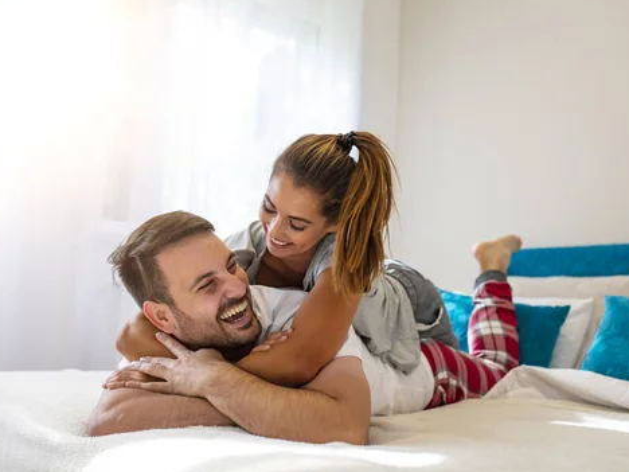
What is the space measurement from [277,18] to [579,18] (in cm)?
137

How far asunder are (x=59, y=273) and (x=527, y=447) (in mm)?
1995

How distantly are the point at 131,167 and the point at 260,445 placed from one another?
204 centimetres

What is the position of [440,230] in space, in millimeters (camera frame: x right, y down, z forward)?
(626, -27, 3922)

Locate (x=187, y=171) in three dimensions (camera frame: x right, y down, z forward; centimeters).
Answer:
(-52, -27, 328)

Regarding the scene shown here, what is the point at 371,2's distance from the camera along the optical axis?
164 inches

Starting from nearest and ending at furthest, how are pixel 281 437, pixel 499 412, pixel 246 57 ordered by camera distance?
pixel 281 437 < pixel 499 412 < pixel 246 57

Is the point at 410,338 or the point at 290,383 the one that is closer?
the point at 290,383

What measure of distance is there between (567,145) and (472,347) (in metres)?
1.33

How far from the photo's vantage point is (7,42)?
271 cm

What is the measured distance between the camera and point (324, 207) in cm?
174

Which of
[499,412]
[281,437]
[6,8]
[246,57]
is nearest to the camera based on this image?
[281,437]

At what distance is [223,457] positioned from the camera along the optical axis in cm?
111

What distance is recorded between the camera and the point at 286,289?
1.78 metres

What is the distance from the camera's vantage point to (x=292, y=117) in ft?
12.3

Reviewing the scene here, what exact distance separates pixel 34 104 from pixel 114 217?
51 centimetres

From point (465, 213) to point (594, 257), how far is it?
0.77 m

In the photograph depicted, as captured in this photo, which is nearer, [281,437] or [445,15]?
[281,437]

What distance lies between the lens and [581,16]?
138 inches

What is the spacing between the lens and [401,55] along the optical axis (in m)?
4.21

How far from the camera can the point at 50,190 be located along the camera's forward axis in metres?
2.84

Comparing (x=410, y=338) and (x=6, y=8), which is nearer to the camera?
(x=410, y=338)

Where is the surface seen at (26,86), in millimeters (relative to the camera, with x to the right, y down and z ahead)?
(-994, -515, 2765)
